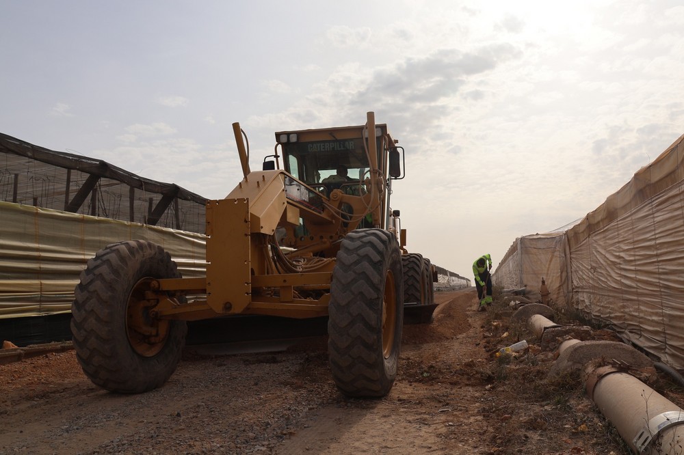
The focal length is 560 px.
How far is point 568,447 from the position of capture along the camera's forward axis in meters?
3.23

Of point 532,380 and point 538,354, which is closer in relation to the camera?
point 532,380

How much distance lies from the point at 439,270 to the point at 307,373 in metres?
40.2

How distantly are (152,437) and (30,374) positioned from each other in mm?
3325

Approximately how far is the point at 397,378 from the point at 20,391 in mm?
3643

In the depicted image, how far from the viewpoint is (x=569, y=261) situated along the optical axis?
39.8 feet

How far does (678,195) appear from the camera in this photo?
207 inches

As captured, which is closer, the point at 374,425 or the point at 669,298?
the point at 374,425

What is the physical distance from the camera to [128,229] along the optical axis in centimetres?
932

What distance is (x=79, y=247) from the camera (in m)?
8.40

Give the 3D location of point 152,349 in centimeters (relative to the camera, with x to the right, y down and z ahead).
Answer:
(-180, 116, 535)

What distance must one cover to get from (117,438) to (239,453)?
0.88 metres

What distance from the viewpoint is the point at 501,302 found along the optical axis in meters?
15.6

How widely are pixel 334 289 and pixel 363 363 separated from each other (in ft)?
1.99

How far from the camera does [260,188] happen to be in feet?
17.3

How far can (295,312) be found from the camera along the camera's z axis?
4953 mm

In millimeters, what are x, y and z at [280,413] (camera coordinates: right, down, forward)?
(-458, 1395, 4211)

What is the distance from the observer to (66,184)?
1015 cm

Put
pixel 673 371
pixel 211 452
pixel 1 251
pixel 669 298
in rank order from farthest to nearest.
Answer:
pixel 1 251 → pixel 669 298 → pixel 673 371 → pixel 211 452

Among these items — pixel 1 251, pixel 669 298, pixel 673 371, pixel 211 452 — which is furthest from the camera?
pixel 1 251

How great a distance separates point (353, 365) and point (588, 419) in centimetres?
166

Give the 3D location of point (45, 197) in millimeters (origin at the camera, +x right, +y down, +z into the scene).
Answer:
(-5698, -572, 10812)

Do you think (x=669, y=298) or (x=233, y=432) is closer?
(x=233, y=432)
